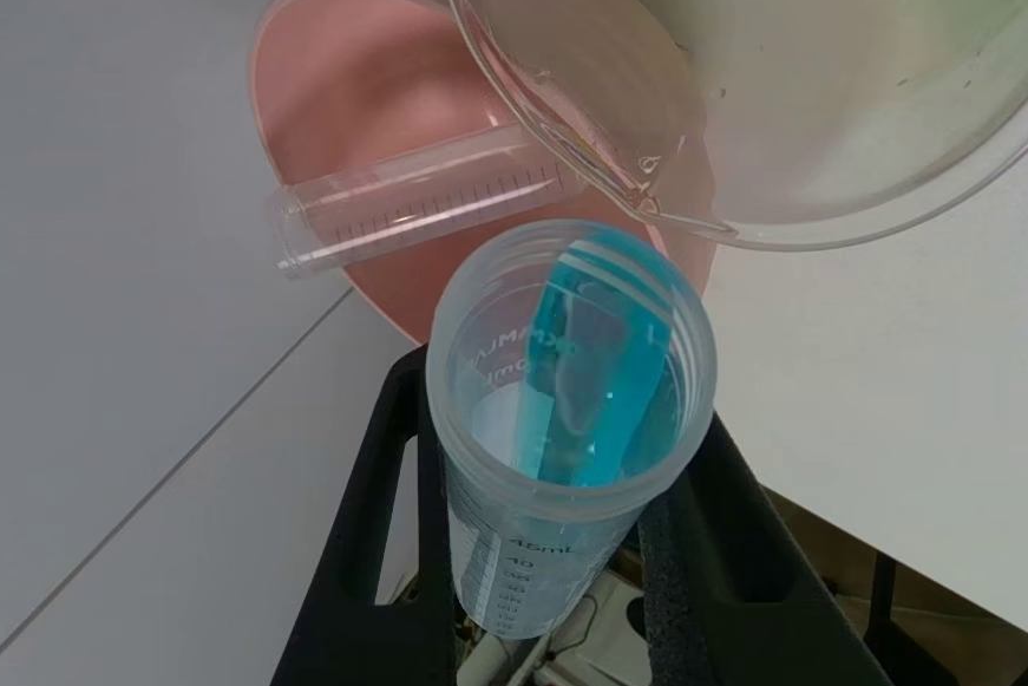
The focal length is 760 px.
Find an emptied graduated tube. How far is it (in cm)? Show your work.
Location: (421, 206)
Edges: (410, 152), (435, 239)
Span in pixels = √((435 − 410)² + (239 − 152)²) = 91 px
True span ≈ 2.9 cm
Distance from the camera = focal length × true span / span in pixels = 760 × 2.9 / 91 = 24.2 cm
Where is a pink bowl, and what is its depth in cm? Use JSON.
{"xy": [340, 95], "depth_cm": 24.9}
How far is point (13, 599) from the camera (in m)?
0.343
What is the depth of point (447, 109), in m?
0.268
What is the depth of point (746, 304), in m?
0.284
